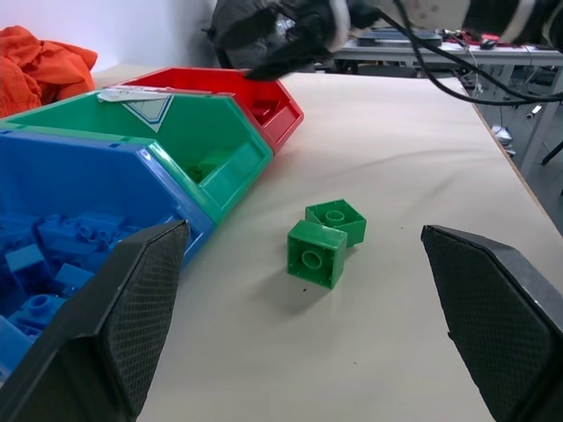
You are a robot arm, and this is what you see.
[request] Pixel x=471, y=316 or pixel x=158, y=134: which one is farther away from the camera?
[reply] The more distant is pixel x=158, y=134.
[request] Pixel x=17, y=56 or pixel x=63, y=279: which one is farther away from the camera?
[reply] The more distant is pixel x=17, y=56.
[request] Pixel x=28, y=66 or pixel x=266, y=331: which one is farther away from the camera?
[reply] The more distant is pixel x=28, y=66.
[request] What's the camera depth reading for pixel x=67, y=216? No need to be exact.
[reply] Its depth is about 24 cm.
